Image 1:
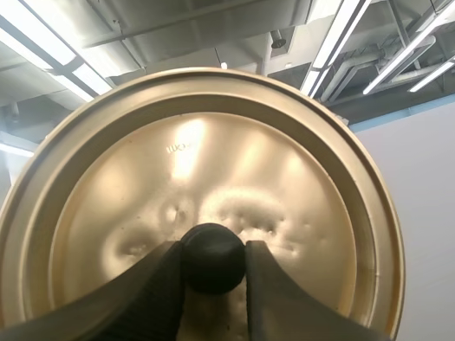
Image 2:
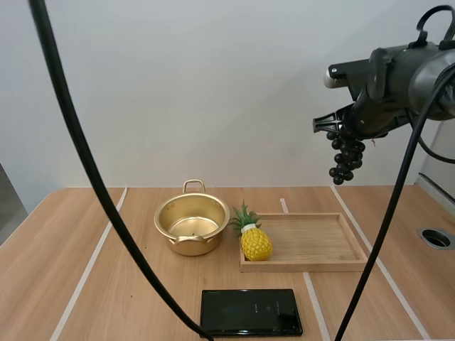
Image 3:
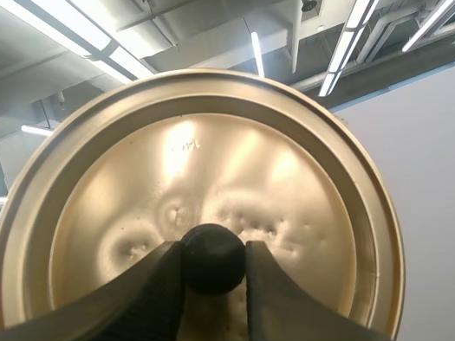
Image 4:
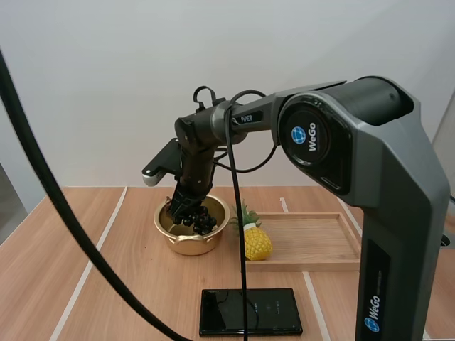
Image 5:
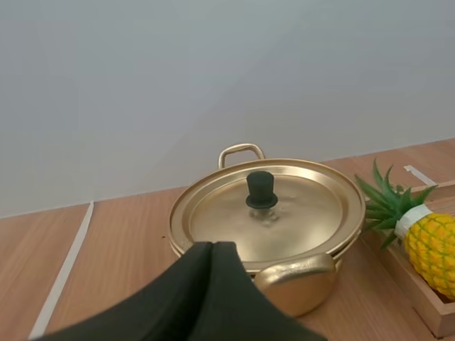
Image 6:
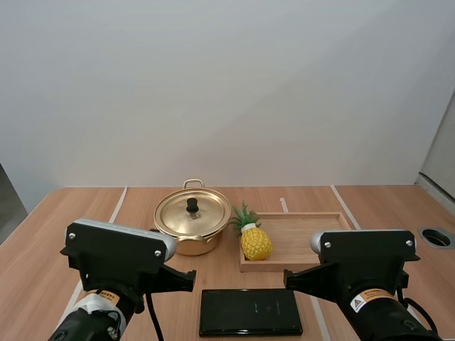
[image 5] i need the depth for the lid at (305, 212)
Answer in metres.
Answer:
0.27
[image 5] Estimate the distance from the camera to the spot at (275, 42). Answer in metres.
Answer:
0.43
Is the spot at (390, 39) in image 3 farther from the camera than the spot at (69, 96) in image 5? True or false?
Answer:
true
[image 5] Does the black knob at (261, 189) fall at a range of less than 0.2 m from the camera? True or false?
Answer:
false
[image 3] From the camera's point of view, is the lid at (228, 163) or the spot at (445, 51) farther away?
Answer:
spot at (445, 51)
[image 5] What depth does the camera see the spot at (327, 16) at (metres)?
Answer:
0.42
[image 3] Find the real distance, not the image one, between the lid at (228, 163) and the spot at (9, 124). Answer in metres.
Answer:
4.66
